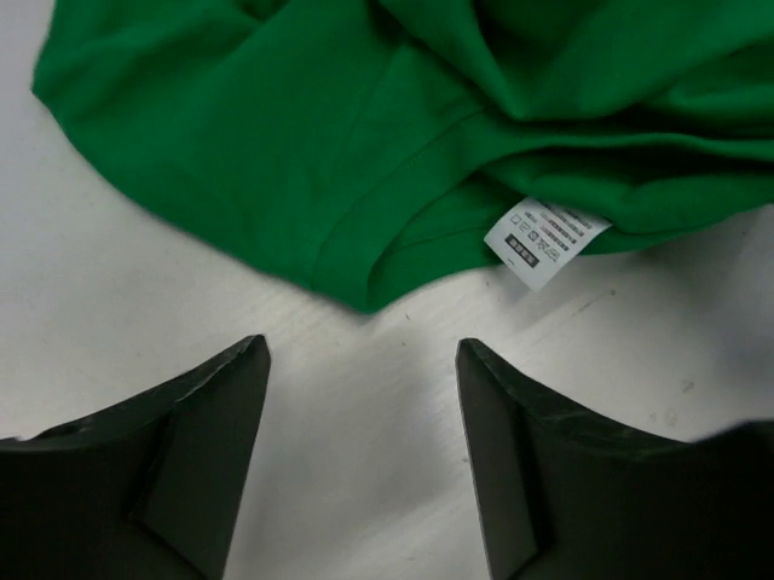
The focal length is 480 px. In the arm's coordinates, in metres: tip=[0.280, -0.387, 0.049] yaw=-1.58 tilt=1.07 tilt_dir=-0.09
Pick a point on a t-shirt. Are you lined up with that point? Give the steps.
T-shirt: at (345, 144)
Where the gripper would land if lowered straight down: (352, 352)
Offset right in the image ~ -0.006 m
Offset up in the image ~ 0.079 m
Image right, in the arm's axes = (cos(yaw), sin(yaw)) = (cos(-1.58), sin(-1.58)) = (-0.009, -1.000)
Image up, in the arm's axes = (-sin(yaw), cos(yaw)) = (1.000, -0.009)
Move = offset right * image right + offset up * image up = -0.006 * (-0.009, -1.000) + 0.079 * (1.000, -0.009) = (0.079, 0.005) m
New position = tip + move = (0.280, -0.387) + (0.079, 0.005) = (0.359, -0.382) m
Length of the move = sqrt(0.079**2 + 0.005**2) = 0.079 m
Lined up (within 0.02 m)? 0.079 >= 0.02, so no
